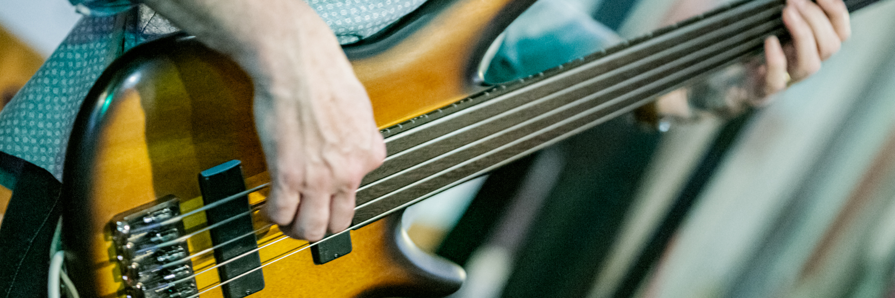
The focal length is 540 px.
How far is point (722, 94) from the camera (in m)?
0.712
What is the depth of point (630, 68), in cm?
52.6
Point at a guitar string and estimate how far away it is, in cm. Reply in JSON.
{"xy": [558, 110], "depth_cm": 49.7}
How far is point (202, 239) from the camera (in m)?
0.384
